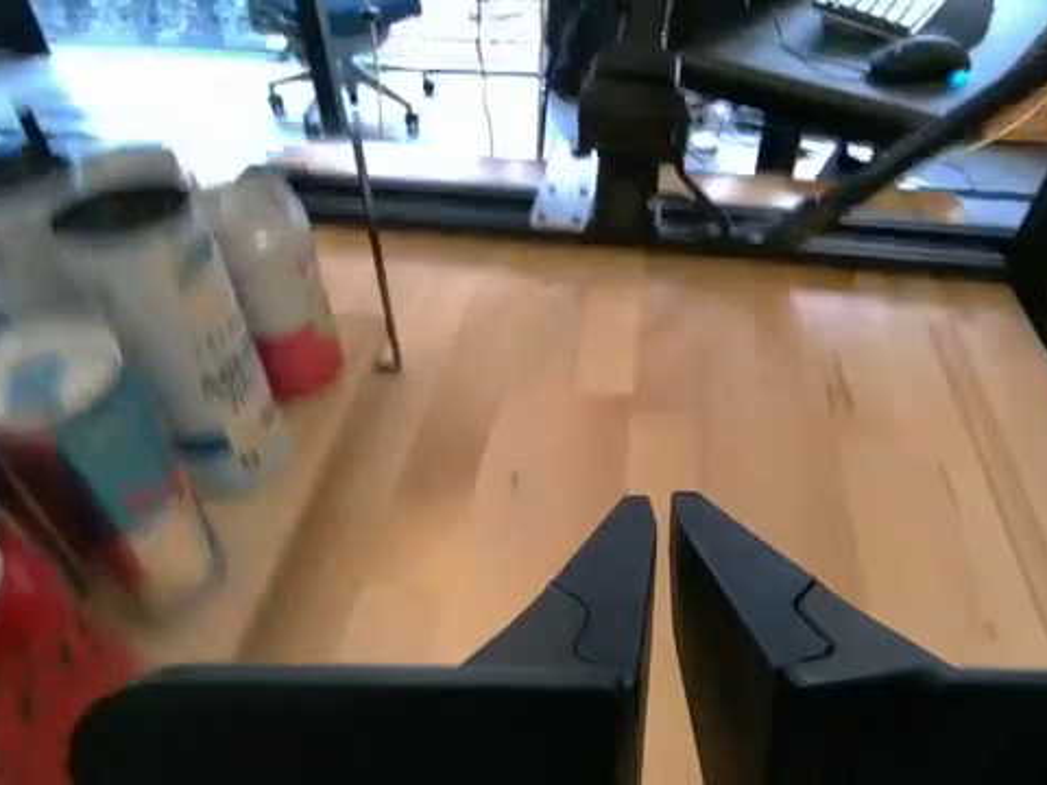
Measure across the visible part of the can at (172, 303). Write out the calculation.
Actual span ~ 15.0 cm
Edge pixels: (109, 193), (269, 471)
Span in pixels = sqrt((269 - 109)**2 + (471 - 193)**2) = 321 px
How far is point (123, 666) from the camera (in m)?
0.254
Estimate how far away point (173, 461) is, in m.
0.287
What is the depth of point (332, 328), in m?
0.423
